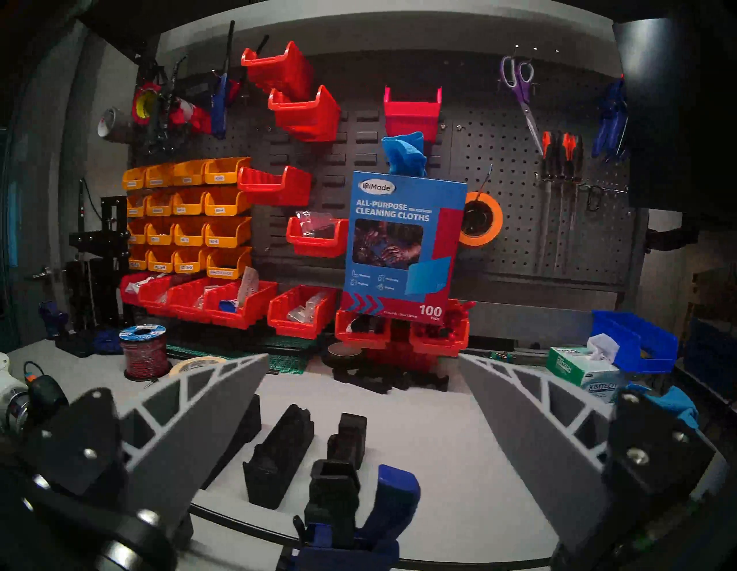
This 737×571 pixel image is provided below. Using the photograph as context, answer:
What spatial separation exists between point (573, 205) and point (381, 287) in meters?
0.479

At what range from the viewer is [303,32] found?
69.9 cm

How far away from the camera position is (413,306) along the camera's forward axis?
0.476m

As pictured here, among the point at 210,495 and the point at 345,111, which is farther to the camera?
the point at 345,111

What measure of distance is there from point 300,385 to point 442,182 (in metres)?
0.447

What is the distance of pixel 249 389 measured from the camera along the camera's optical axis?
0.302 ft

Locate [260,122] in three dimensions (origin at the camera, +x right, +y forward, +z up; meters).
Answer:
(-0.262, 0.669, 0.407)

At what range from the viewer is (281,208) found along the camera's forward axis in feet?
2.289

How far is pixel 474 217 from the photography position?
1.938 ft

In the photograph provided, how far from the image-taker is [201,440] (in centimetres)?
6.9

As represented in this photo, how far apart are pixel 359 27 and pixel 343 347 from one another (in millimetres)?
861

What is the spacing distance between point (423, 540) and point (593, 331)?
58.8 centimetres

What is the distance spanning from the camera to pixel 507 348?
735mm

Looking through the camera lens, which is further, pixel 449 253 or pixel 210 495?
pixel 449 253

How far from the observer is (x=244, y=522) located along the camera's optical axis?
0.253 metres

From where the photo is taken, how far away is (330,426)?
426mm

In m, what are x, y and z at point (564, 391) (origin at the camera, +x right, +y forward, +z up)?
(0.052, 0.066, -0.028)

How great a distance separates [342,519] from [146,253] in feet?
2.728

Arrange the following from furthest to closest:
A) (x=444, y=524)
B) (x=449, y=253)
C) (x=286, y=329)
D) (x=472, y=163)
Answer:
(x=472, y=163), (x=286, y=329), (x=449, y=253), (x=444, y=524)

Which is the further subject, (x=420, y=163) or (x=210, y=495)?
(x=420, y=163)

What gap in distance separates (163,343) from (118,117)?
60.5 cm

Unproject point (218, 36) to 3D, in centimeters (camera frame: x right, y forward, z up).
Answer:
(-46.7, 73.6, 79.1)

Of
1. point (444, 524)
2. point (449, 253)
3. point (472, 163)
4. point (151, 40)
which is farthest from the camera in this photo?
point (151, 40)
